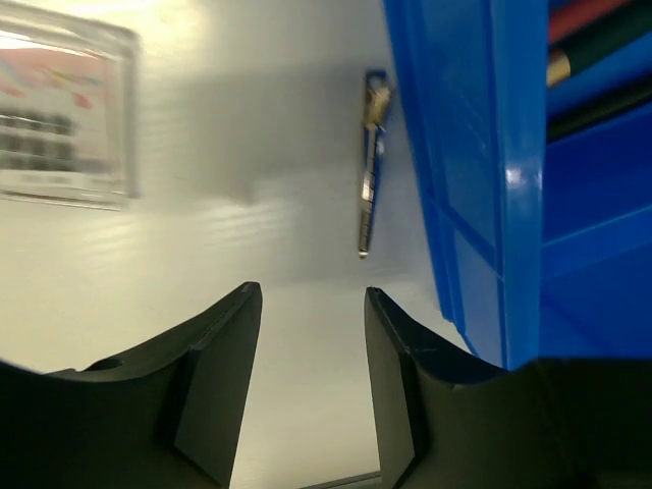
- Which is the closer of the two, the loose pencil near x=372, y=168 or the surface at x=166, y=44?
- The surface at x=166, y=44.
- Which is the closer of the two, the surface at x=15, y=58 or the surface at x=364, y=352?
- The surface at x=15, y=58.
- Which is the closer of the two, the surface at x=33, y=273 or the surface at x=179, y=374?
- The surface at x=179, y=374.
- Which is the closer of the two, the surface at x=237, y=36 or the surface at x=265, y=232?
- The surface at x=237, y=36.
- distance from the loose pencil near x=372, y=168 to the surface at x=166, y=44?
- About 90 mm.
